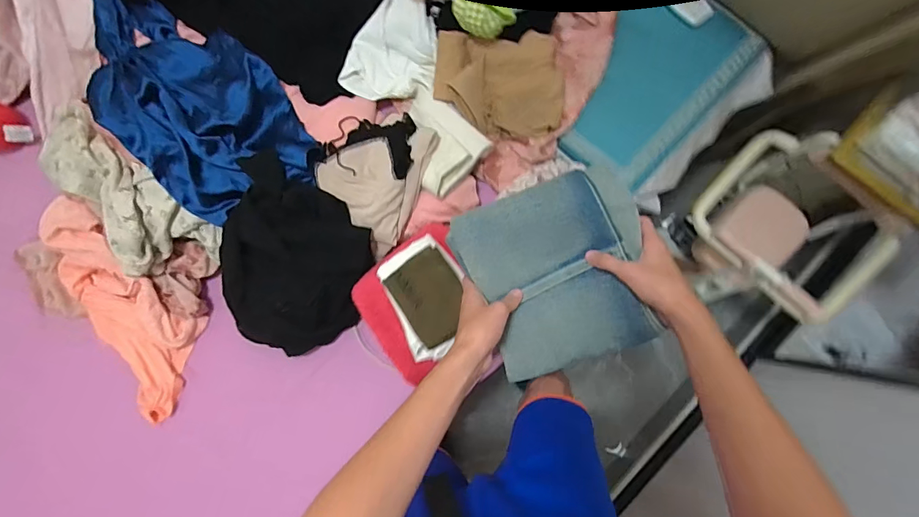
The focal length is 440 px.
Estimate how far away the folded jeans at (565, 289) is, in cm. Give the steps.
Edge pixels: (463, 269), (636, 204)
Actual size ≈ 21.6 cm
Size in the image = √((636 − 463)² + (269 − 204)²) = 185 px
Distance from the camera = focal length × actual size ÷ size in the image = 440 × 21.6 ÷ 185 = 51.4 cm
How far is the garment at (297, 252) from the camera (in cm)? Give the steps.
Edge pixels: (272, 151), (272, 347)
Actual size ≈ 36.7 cm
Size in the image = 347 − 151 = 196 px
Distance from the camera = focal length × actual size ÷ size in the image = 440 × 36.7 ÷ 196 = 82.4 cm
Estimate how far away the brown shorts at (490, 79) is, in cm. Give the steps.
Edge pixels: (433, 86), (564, 86)
Actual size ≈ 25.5 cm
Size in the image = 564 − 433 = 131 px
Distance from the camera = focal length × actual size ÷ size in the image = 440 × 25.5 ÷ 131 = 85.6 cm
